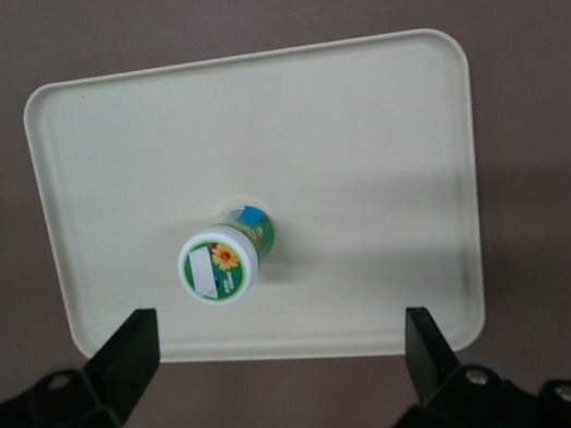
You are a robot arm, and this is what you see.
Input: How far does the green gum at pixel (224, 262) sit from the tray at pixel (372, 155), in millimetres?
Output: 146 mm
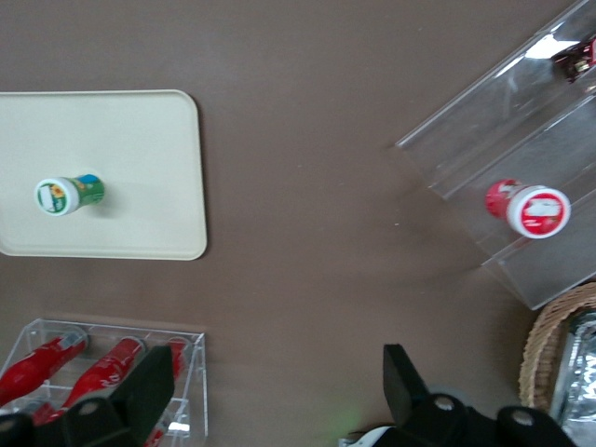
Input: How far does the gum at pixel (66, 193) sit from the tray at pixel (141, 139), in millimetres?
Output: 132 mm
